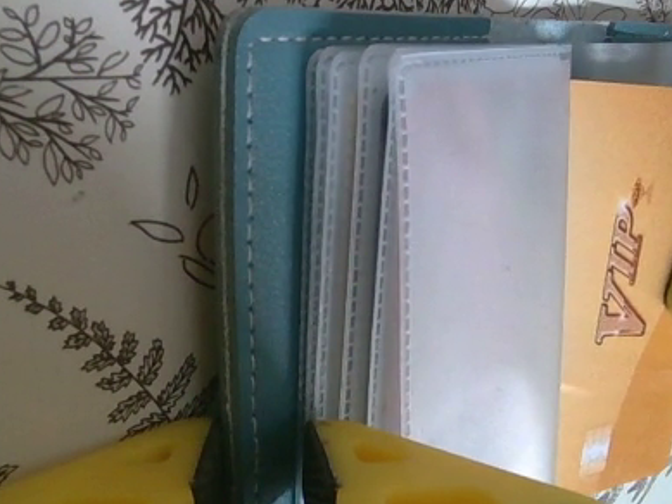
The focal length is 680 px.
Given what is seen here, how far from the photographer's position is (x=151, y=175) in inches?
3.06

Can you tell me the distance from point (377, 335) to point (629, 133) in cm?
6.8

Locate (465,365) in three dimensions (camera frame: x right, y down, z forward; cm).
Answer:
(1.9, 1.7, 10.7)

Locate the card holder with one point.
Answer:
(261, 218)

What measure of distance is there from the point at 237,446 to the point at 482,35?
2.91 inches

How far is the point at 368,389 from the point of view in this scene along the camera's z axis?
9.5 centimetres

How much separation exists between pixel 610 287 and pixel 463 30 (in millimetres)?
61

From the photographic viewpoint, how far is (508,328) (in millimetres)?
113

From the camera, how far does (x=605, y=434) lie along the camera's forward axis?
0.15 meters

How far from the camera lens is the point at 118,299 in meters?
0.08

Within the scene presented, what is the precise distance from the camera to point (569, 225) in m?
0.12

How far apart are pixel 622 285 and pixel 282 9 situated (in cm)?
9.4

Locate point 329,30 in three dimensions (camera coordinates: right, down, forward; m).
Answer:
(-0.001, -0.028, 0.084)

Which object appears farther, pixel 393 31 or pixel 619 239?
pixel 619 239

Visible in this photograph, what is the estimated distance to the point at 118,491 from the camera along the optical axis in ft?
0.23

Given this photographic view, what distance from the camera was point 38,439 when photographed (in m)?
0.07

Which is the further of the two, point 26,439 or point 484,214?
point 484,214

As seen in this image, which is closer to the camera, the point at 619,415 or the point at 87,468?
the point at 87,468
